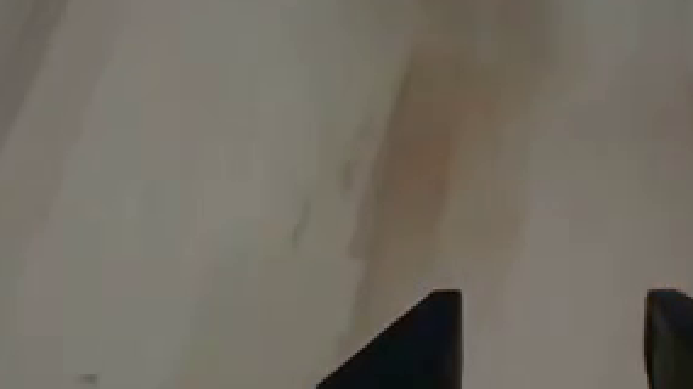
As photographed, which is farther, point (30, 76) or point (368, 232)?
point (30, 76)

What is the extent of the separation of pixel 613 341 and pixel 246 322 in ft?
0.352

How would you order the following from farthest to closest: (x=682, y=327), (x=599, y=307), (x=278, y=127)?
(x=278, y=127) → (x=599, y=307) → (x=682, y=327)

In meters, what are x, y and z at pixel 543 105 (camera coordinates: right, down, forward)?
(0.065, -0.029, 0.252)

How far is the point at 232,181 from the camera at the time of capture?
24.9 centimetres

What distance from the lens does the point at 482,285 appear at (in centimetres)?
23.3

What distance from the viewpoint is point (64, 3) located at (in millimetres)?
273

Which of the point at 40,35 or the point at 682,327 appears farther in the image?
the point at 40,35

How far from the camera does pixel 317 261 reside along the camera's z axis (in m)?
0.239

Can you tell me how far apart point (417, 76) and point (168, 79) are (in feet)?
0.255

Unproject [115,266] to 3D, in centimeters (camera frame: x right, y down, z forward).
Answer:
(-6.5, 2.1, 24.2)

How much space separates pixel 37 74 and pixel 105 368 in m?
0.095

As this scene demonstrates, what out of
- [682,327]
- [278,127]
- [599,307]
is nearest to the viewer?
[682,327]

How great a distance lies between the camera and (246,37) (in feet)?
0.871

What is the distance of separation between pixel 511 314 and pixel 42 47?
168mm

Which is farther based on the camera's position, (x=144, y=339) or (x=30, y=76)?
(x=30, y=76)

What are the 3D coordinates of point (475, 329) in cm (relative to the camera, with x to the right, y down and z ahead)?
(3.8, 4.0, 22.9)

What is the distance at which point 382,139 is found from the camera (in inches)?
9.88

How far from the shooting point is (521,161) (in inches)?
9.68

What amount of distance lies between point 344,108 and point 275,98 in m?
0.021

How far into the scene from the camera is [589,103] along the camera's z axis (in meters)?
0.251

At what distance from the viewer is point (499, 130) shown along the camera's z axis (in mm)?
250

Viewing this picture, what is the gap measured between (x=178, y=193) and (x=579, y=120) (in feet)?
0.417
